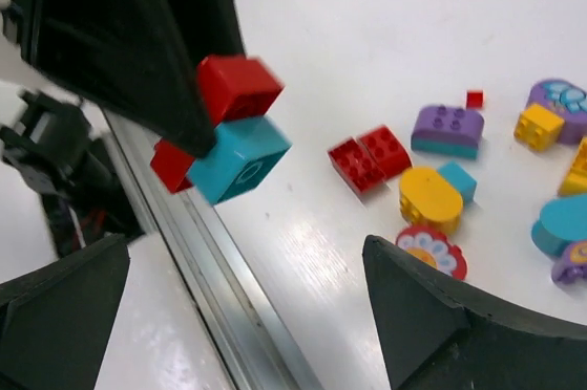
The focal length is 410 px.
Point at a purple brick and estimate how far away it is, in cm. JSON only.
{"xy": [441, 124], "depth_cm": 39.2}
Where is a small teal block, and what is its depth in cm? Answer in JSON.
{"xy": [249, 148], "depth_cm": 16.3}
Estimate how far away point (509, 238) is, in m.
0.358
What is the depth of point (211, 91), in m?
0.160
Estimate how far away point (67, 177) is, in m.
0.442
